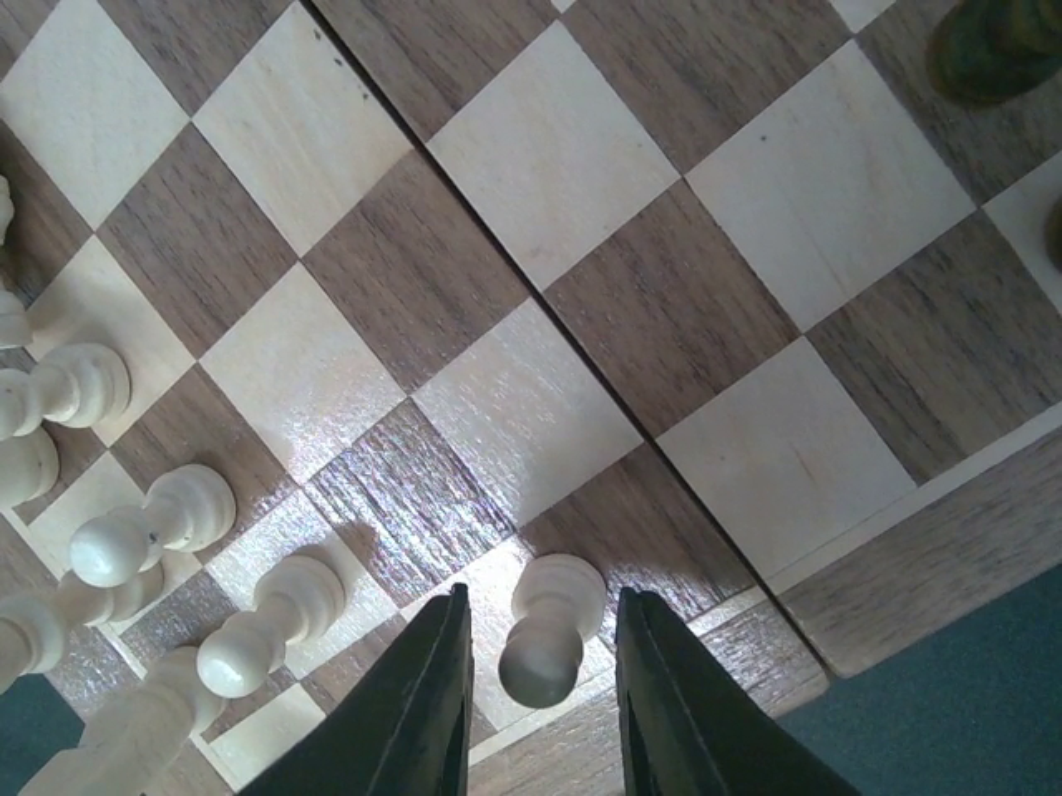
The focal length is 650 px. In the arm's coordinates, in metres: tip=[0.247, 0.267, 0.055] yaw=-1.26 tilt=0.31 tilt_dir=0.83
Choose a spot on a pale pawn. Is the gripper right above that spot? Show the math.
Pale pawn: pixel (186, 513)
Going straight down, the gripper lands at: (543, 625)
Error right in the image ≈ -0.067 m
Error up in the image ≈ 0.010 m
Image right, in the arm's axes = (cos(yaw), sin(yaw)) = (cos(-1.26), sin(-1.26)) = (0.306, -0.952)
Image up, in the arm's axes = (-sin(yaw), cos(yaw)) = (0.952, 0.306)
Move = error right × image right + error up × image up = -0.067 × (0.306, -0.952) + 0.010 × (0.952, 0.306) = (-0.011, 0.067) m
New position = tip + move = (0.247, 0.267) + (-0.011, 0.067) = (0.236, 0.334) m
Distance to move = √((-0.011)² + 0.067²) = 0.068 m
Lined up (within 0.02 m)? 0.068 ≥ 0.02, so no
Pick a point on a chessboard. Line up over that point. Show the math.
Chessboard: pixel (661, 291)
Going straight down, the gripper lands at: (543, 625)
Error right in the image ≈ 0.017 m
Error up in the image ≈ 0.048 m
Image right, in the arm's axes = (cos(yaw), sin(yaw)) = (cos(-1.26), sin(-1.26)) = (0.306, -0.952)
Image up, in the arm's axes = (-sin(yaw), cos(yaw)) = (0.952, 0.306)
Move = error right × image right + error up × image up = 0.017 × (0.306, -0.952) + 0.048 × (0.952, 0.306) = (0.051, -0.001) m
New position = tip + move = (0.247, 0.267) + (0.051, -0.001) = (0.298, 0.266) m
Distance to move = √(0.051² + (-0.001)²) = 0.051 m
Lined up already (within 0.02 m)? 0.051 ≥ 0.02, so no
